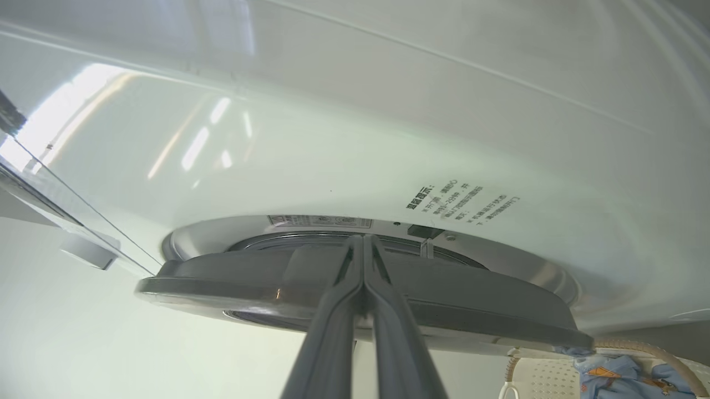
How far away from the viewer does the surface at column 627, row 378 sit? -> 357mm.
